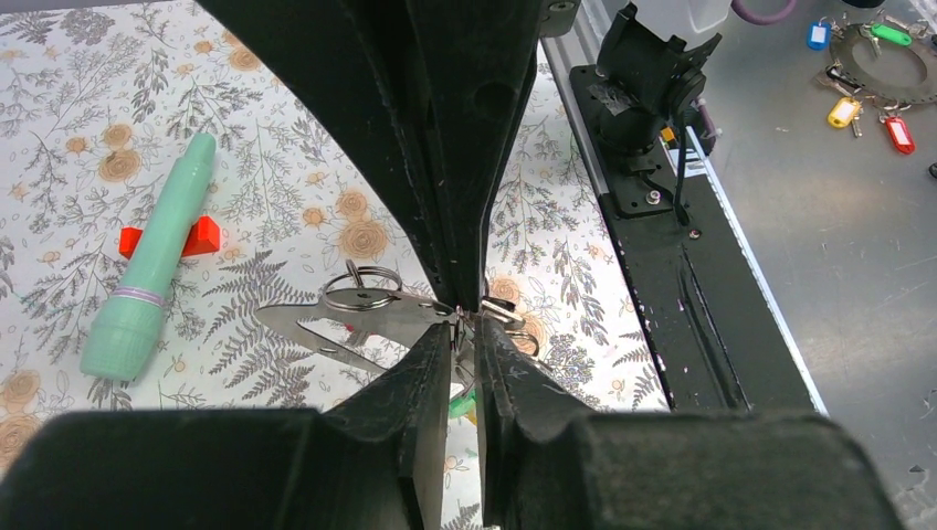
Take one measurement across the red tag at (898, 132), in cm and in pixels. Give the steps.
Actual span ≈ 4.6 cm
Edges: (892, 117), (908, 154)
Span in the image = √((908 - 892)² + (154 - 117)²) = 40 px
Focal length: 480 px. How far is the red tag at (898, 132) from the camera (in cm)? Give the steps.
Distance = focal length × actual span / span in the image = 480 × 4.6 / 40 = 55.2 cm
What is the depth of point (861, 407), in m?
0.402
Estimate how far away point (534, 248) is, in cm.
45.6
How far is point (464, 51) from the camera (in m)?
0.075
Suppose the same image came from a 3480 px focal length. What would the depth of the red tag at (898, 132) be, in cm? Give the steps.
Distance = focal length × actual span / span in the image = 3480 × 4.6 / 40 = 400.2 cm
